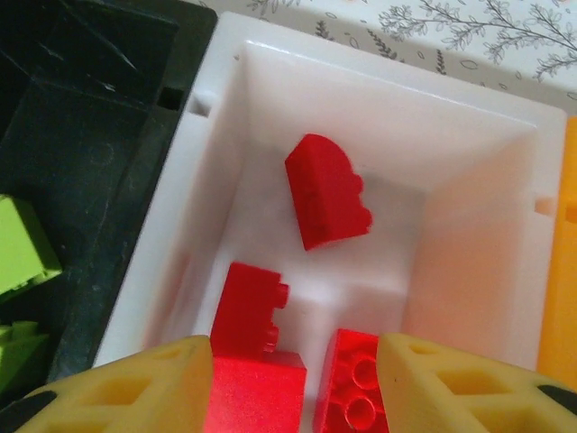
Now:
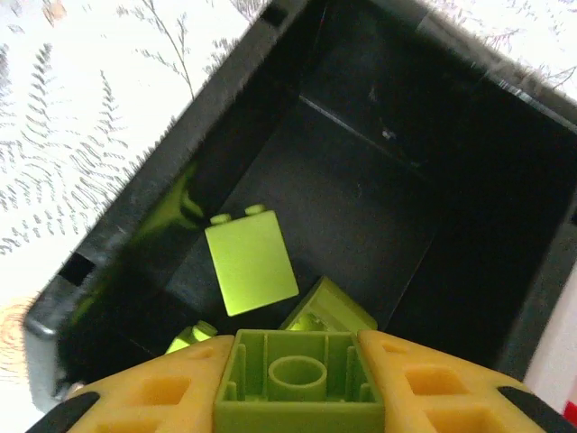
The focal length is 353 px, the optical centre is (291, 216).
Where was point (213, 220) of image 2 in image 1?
out of view
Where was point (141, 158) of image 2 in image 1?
out of view
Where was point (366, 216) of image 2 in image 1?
[121, 172]
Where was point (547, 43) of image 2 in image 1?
out of view
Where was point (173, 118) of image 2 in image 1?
out of view
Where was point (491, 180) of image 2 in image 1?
hidden
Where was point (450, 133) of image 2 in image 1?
[122, 64]
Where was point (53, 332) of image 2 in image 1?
out of view
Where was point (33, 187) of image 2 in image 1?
out of view
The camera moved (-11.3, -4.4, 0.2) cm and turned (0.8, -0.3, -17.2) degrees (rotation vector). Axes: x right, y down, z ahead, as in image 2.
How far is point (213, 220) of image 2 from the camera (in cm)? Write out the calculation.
In image 1: out of view, so can't triangulate
Depth ≈ 15.4 cm
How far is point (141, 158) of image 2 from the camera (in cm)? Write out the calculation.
In image 1: out of view, so can't triangulate
Depth ≈ 17.2 cm
